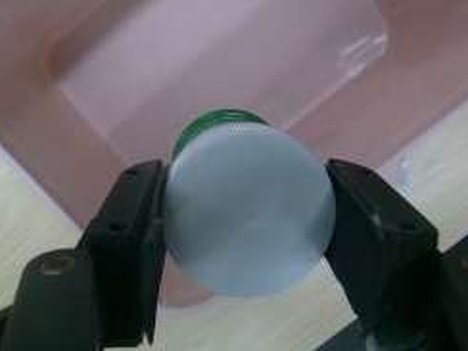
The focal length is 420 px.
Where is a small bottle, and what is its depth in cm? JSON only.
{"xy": [248, 202], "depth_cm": 9.3}
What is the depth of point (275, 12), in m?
0.28
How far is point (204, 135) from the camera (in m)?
0.09
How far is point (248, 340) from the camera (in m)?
0.34
